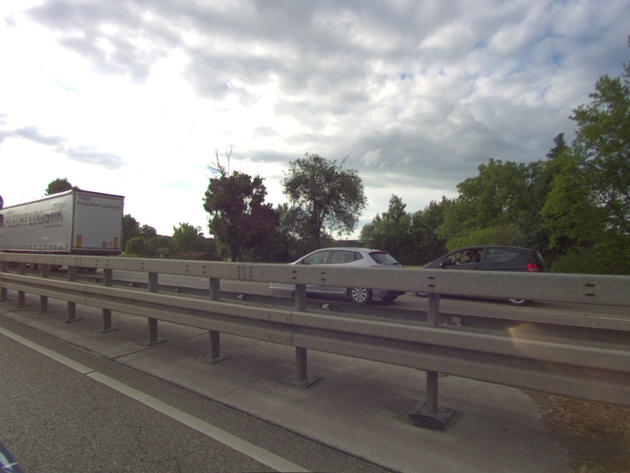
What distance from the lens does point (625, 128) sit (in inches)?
575

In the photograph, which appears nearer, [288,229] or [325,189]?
[325,189]

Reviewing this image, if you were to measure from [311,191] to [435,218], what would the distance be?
6200 cm

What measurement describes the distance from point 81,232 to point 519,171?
45110 millimetres

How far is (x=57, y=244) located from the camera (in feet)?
62.3

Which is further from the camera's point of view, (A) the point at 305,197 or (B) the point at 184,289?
(A) the point at 305,197

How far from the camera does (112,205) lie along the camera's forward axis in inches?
785

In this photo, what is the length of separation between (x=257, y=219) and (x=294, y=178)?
267 inches

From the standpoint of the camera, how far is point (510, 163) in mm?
46050

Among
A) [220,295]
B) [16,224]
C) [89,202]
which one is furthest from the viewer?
[16,224]

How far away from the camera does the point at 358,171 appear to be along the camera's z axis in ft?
72.6

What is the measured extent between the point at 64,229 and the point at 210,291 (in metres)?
11.3

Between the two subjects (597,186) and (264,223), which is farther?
(264,223)

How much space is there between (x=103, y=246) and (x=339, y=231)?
12.5 meters

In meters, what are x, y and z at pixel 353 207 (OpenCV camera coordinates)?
(2.35, -1.75, 24.25)

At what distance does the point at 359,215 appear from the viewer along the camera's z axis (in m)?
22.9

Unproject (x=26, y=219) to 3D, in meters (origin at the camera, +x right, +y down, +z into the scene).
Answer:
(-16.98, -0.99, 22.08)

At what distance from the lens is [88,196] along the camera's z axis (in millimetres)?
19034

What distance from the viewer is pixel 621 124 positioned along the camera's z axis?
14.8 metres

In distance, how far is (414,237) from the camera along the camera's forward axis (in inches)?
3146

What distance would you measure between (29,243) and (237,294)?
1751cm

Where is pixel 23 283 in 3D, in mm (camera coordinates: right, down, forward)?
(-5878, 915, 7543)

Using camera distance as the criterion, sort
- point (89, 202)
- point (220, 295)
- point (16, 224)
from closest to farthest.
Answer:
point (220, 295) → point (89, 202) → point (16, 224)
